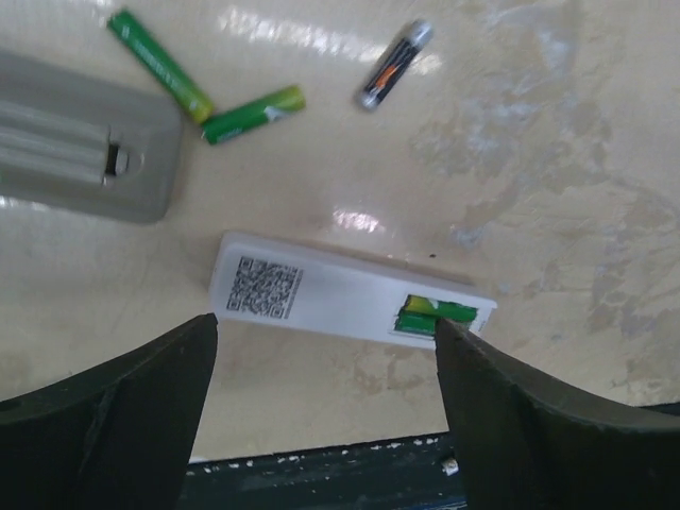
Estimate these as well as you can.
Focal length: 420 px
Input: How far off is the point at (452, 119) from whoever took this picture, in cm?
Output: Roughly 20.1 cm.
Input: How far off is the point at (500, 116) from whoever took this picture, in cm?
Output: Roughly 20.8 cm.
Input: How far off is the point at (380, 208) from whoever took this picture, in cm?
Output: Roughly 20.7 cm.
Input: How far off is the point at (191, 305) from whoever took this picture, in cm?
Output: Roughly 19.5 cm.
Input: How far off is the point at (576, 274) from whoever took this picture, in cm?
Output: Roughly 26.7 cm.
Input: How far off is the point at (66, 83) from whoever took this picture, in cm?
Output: Roughly 13.4 cm.
